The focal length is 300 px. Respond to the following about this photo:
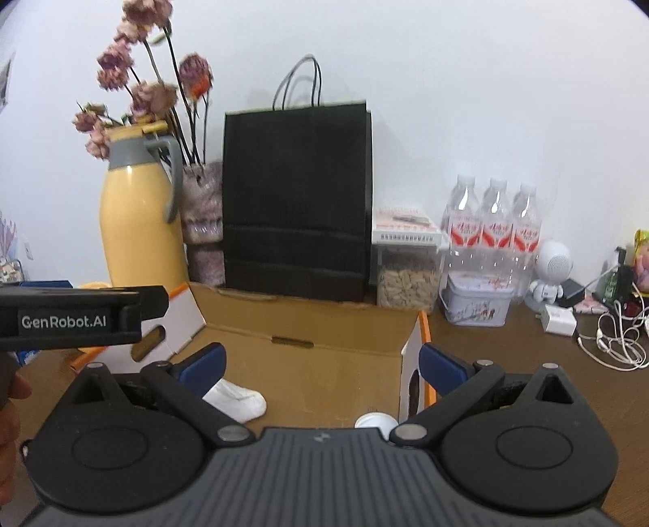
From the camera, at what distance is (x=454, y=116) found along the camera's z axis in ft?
1.49

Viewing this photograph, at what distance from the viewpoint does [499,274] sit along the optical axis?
1.580 feet

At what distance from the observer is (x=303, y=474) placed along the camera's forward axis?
0.04 m

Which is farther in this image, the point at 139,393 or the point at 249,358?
the point at 249,358

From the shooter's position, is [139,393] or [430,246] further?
[430,246]

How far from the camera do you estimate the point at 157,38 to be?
0.28 meters

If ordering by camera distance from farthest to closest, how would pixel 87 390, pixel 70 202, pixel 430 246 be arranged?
pixel 70 202 > pixel 430 246 > pixel 87 390

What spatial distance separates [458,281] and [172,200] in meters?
0.45

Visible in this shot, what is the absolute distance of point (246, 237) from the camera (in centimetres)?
51.5

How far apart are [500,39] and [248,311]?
656 millimetres

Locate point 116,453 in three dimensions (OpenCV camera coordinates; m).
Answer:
(-0.040, 0.035, 0.040)

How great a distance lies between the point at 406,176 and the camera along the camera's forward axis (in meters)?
0.52

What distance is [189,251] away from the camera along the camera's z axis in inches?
21.25

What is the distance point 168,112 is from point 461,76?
1.692ft

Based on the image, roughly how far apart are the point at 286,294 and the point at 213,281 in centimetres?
15.7

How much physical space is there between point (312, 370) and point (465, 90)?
525 millimetres

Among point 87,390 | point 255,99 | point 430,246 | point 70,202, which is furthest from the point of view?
point 70,202

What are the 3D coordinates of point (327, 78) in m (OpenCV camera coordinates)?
(0.007, -0.359, 0.483)

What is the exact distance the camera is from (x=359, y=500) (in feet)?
0.12

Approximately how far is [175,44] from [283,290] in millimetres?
641

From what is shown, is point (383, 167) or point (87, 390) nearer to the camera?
point (87, 390)

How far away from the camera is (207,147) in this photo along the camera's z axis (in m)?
0.58

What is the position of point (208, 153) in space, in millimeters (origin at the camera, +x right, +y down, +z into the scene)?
(-248, -254, 585)
